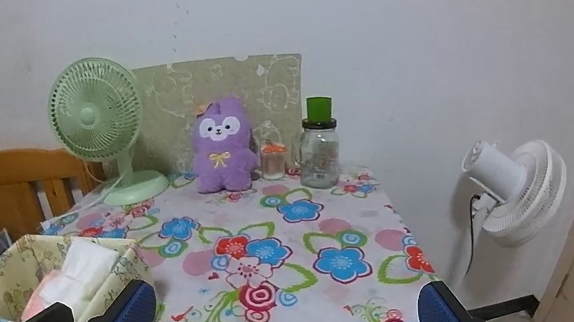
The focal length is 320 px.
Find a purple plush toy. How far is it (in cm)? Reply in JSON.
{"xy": [220, 146], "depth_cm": 67.4}
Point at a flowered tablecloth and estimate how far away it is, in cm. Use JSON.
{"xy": [268, 303], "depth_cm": 37.1}
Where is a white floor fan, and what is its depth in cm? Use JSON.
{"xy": [515, 191], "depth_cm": 63.3}
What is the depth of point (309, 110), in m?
0.640
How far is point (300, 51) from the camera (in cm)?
70.8
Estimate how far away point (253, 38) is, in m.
0.694
